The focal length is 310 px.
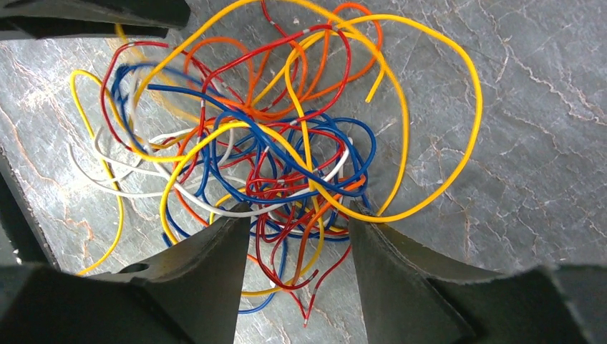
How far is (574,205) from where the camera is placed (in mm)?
129

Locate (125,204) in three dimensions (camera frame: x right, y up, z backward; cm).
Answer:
(-11.0, -2.0, -19.1)

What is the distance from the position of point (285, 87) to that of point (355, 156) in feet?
0.158

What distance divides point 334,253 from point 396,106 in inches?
3.11

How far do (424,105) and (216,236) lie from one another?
0.341 feet

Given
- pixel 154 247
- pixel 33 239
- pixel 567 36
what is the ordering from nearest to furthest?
pixel 567 36 < pixel 154 247 < pixel 33 239

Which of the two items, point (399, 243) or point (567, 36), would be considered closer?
point (399, 243)

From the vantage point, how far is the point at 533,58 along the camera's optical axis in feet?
0.409

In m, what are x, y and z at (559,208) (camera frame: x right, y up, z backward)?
(0.110, -0.015, -0.131)

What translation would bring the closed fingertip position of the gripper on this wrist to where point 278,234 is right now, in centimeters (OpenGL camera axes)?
(-1.1, -1.4, -0.7)

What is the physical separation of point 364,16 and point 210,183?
0.115m

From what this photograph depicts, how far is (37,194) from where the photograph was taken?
0.210m

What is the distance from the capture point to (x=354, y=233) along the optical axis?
0.434ft

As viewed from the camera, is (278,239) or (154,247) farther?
(154,247)

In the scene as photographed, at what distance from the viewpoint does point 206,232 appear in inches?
4.09

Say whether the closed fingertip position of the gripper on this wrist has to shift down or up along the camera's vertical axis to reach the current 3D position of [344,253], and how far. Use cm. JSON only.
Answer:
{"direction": "down", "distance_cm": 2.4}

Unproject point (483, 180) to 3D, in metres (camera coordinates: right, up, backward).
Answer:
(0.081, -0.003, -0.137)

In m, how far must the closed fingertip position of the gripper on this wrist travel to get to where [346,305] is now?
0.060

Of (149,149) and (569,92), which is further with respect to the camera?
(149,149)

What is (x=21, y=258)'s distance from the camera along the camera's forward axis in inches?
8.84

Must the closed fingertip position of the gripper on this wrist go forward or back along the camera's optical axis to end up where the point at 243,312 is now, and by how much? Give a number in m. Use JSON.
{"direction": "forward", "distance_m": 0.030}

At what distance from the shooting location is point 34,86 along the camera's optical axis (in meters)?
0.195

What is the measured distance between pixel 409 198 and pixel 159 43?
0.154 meters

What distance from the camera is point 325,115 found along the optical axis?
0.143 metres

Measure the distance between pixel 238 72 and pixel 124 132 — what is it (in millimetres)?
82

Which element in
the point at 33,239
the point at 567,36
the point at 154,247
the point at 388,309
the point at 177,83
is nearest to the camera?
the point at 388,309

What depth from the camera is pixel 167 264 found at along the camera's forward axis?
76 mm
